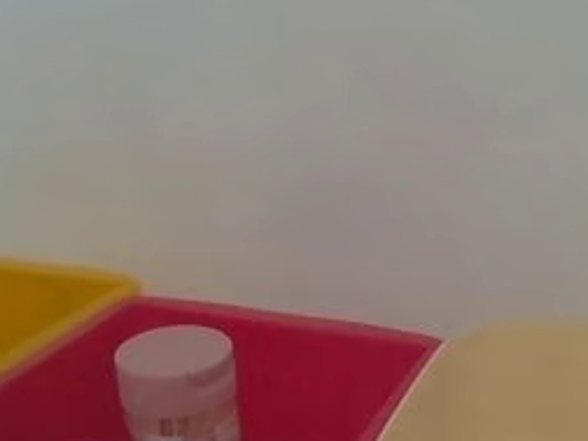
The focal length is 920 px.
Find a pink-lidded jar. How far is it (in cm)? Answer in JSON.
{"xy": [178, 369], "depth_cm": 37.5}
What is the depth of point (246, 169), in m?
0.533
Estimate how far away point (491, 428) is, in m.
0.444
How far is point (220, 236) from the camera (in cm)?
55.7
